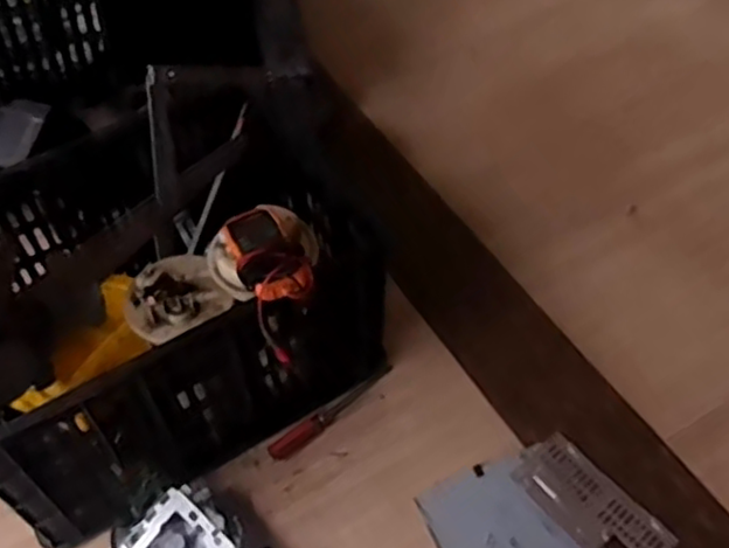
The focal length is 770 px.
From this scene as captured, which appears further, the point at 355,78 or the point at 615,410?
the point at 355,78

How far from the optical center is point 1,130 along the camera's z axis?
3.351 ft

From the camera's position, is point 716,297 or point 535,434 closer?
point 535,434

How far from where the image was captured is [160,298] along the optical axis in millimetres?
815

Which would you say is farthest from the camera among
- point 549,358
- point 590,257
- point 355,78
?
point 355,78

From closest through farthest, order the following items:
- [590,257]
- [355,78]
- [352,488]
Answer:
[352,488]
[590,257]
[355,78]

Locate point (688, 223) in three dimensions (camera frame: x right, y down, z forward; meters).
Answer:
(0.510, -0.080, 1.236)

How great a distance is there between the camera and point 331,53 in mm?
1455

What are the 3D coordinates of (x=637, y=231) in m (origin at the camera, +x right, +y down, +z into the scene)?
(0.426, -0.067, 1.225)

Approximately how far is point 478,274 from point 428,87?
19.20 inches

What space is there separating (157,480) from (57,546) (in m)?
0.150

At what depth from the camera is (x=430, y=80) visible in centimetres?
147.2

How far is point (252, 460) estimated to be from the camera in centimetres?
96.8

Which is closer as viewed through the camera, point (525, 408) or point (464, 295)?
point (525, 408)

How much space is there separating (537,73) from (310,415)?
0.862 metres

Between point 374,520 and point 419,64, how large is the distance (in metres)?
0.902

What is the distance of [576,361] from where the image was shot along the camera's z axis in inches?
41.71

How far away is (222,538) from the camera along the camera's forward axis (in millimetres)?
851

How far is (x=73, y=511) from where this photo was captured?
857mm

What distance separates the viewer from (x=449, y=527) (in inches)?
36.00

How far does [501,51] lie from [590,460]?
0.858 m

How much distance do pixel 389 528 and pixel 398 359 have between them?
0.763 ft

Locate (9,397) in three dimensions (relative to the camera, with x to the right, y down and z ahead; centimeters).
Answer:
(-35.6, 12.4, 75.7)
